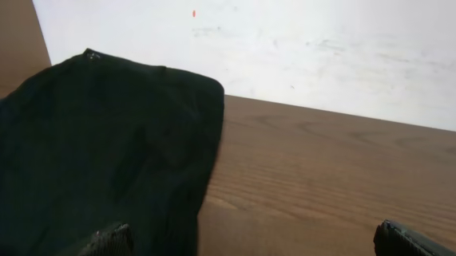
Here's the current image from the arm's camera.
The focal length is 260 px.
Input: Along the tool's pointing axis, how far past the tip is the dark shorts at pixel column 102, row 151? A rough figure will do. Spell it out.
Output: seventeen centimetres
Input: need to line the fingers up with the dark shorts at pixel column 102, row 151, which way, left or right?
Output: left
